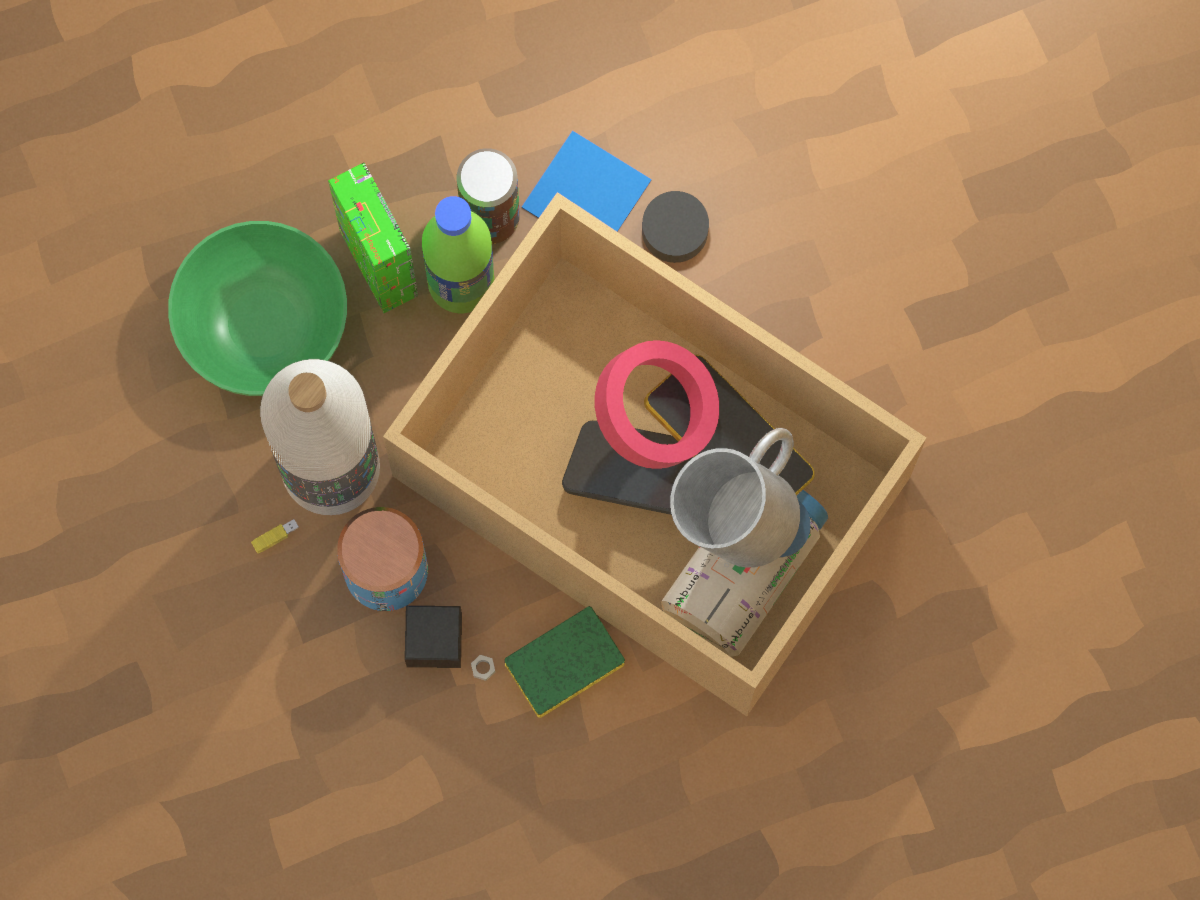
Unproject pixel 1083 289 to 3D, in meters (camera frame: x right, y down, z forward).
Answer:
(0.434, -0.144, 3.560)

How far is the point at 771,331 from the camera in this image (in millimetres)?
3551

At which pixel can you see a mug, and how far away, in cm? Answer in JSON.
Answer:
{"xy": [738, 503], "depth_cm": 339.3}

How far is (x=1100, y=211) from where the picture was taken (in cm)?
357.5

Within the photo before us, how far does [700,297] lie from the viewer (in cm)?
338.2

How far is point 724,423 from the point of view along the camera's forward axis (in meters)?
3.44

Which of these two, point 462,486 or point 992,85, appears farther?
point 992,85

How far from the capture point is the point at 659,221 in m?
3.54

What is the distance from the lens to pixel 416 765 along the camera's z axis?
3.47 metres

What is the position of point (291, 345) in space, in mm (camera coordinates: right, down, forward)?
(-276, -93, 3542)

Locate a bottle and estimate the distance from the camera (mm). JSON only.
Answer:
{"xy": [457, 256], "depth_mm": 3394}

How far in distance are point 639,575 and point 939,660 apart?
27.5 centimetres

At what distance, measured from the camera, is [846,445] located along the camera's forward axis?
3520 mm

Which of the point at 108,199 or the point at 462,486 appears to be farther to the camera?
the point at 108,199

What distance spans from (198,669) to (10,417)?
0.28 m

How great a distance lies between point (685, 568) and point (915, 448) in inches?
9.39

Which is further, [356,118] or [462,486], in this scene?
[356,118]

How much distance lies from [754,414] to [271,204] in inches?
19.19

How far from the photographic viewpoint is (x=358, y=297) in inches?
139.99
